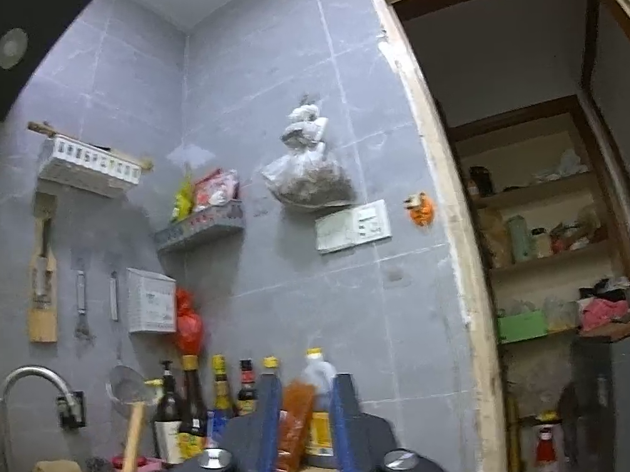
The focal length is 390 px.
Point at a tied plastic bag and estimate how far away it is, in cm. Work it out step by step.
Pixel: (308, 177)
Edges: (261, 176), (329, 151)
Span in pixels = √((329 - 261)² + (176 - 151)²) = 72 px
Real span ≈ 16.5 cm
Depth = focal length × real span / span in pixels = 390 × 16.5 / 72 = 89.4 cm
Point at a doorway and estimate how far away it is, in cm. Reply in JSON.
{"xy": [624, 250], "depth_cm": 137.8}
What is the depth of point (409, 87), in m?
0.813
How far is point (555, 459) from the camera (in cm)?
124.5
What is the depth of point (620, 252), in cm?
142.6
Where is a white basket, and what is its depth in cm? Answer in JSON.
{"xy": [72, 162], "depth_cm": 71.8}
